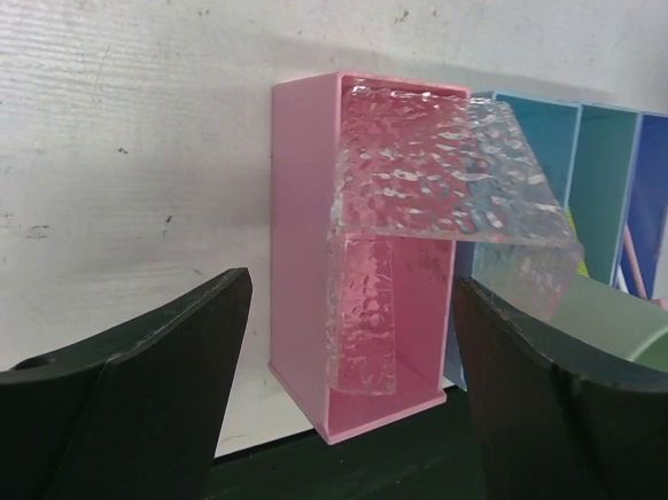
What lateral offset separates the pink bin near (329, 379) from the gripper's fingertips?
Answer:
That's 1.1 centimeters left.
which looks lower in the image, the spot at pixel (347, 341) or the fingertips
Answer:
In the image, the spot at pixel (347, 341) appears lower than the fingertips.
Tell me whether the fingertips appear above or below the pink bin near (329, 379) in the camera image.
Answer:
In the camera image, the fingertips are above the pink bin near (329, 379).
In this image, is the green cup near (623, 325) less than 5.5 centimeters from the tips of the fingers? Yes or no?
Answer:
no
